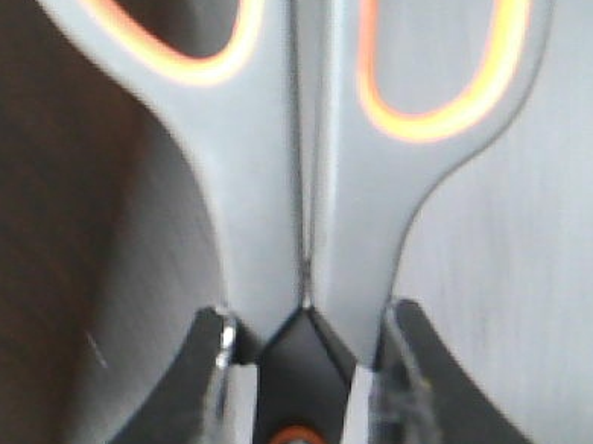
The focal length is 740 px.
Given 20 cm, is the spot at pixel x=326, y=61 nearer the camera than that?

yes

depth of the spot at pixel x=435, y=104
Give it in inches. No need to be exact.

Around 16 in.

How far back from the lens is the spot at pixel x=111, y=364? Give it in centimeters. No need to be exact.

Around 34 cm.

